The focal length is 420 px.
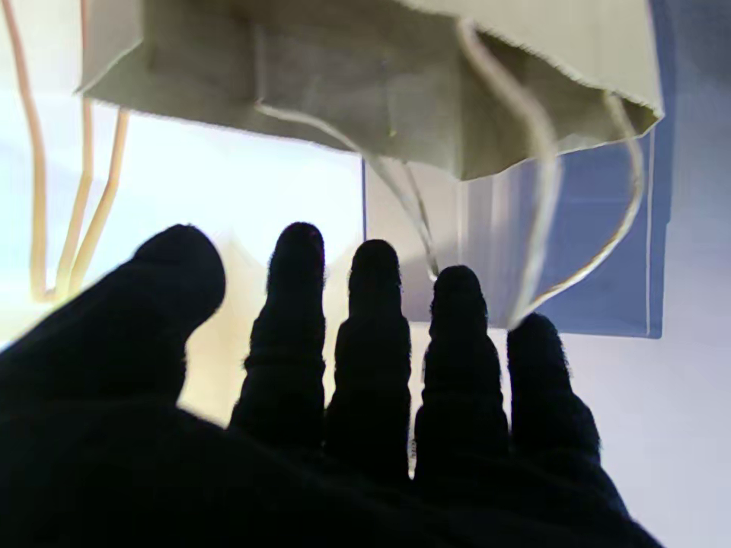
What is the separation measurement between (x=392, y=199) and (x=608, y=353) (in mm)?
315

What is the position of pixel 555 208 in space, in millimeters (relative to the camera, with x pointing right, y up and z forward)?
(227, 79, 501)

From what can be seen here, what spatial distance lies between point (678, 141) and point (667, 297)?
0.186 meters

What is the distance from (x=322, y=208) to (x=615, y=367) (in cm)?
39.4

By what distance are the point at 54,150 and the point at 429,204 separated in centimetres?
43.9

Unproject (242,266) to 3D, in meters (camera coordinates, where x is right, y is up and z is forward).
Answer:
(-0.145, 0.010, 0.488)

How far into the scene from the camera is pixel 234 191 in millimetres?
474

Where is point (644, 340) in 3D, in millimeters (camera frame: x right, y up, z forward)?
(334, -80, 505)

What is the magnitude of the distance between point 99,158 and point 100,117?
0.047 metres

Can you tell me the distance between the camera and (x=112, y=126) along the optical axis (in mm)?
468

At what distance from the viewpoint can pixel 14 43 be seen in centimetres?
45.1

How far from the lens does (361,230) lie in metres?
0.486

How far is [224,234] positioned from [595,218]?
0.442 m

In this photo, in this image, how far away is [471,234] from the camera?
49.2 cm

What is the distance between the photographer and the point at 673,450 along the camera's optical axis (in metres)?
0.505

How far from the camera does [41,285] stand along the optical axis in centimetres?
45.4

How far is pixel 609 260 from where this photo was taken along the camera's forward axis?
1.663ft

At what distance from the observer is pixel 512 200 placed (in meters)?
0.489
